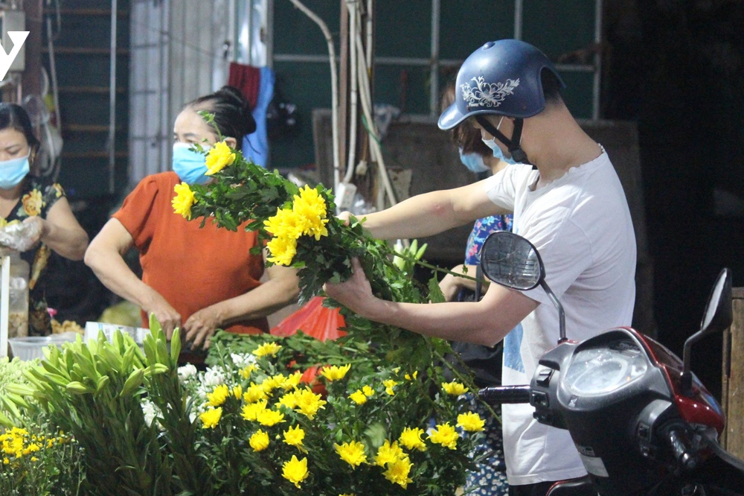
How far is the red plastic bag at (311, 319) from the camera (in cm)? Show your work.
Opposite edges: (275, 326), (344, 334)
True size ≈ 25.2 cm
Size in pixels = √((344 − 275)² + (334 − 326)²) = 69 px
Focal length ≈ 1940 px
Depth = focal length × true size ÷ size in pixels = 1940 × 25.2 ÷ 69 = 708.5 cm
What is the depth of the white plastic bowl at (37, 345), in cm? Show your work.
Opposite edges: (8, 343), (80, 336)
True size ≈ 21.0 cm
Size in pixels = √((80 − 8)² + (343 − 336)²) = 72 px
Depth = focal length × true size ÷ size in pixels = 1940 × 21.0 ÷ 72 = 565.8 cm
